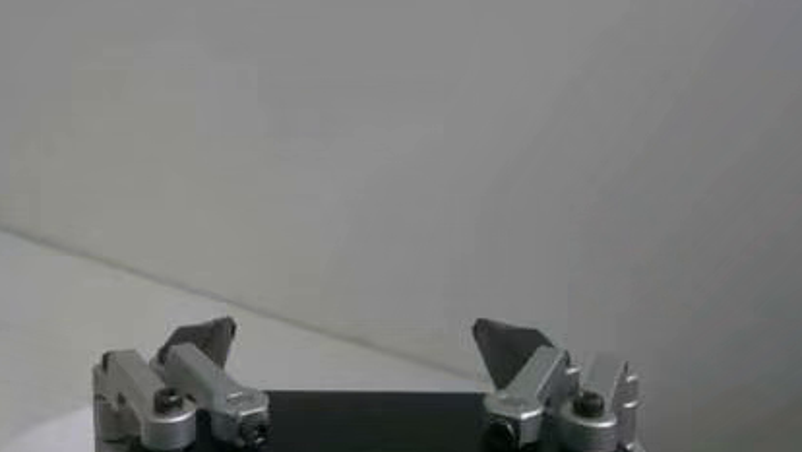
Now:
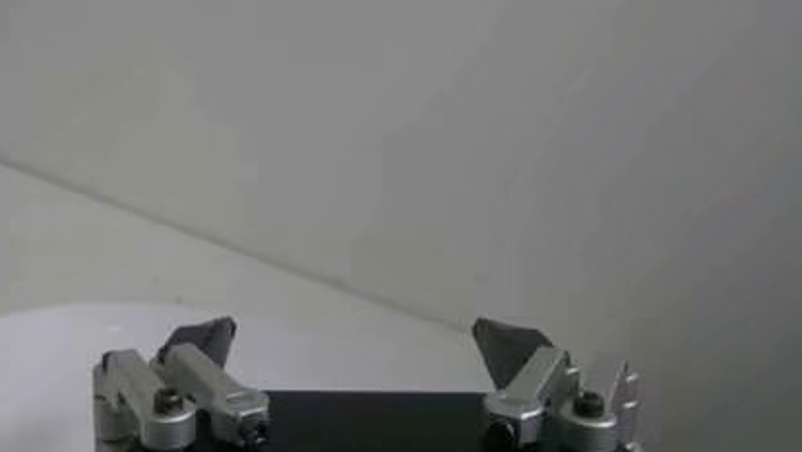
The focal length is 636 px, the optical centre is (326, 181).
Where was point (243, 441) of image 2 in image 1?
on the gripper
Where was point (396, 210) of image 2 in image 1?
[415, 268]
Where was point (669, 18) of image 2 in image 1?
[669, 74]
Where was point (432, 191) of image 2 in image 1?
[450, 248]
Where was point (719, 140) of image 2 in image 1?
[727, 188]
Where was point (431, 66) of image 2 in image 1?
[441, 130]
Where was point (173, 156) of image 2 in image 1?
[197, 225]
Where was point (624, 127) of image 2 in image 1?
[633, 179]
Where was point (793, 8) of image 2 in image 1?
[789, 59]
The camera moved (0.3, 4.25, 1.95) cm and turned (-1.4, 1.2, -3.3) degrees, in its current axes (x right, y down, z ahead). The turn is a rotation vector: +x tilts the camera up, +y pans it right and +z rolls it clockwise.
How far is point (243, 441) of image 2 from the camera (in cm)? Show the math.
Match in image 1: it moves with the camera, so can't triangulate
Estimated depth: about 14.2 cm
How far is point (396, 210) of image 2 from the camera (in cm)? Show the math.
Match in image 1: (415, 268)
Lens distortion: small
Corrected for the turn = (415, 268) rotated by (1.4, -1.2, 3.3) degrees = (397, 257)
Shift in y = 257 - 210 = 47 px
Pixels from centre = 257 - 181 = 76 px
Depth = (focal length * move down - pixels from centre * move ahead) / shift = (636 * 4.25 - 76 * 1.95) / 47 = (2703 - 148.2) / 47 = 2554.8 / 47 = 54.4 cm
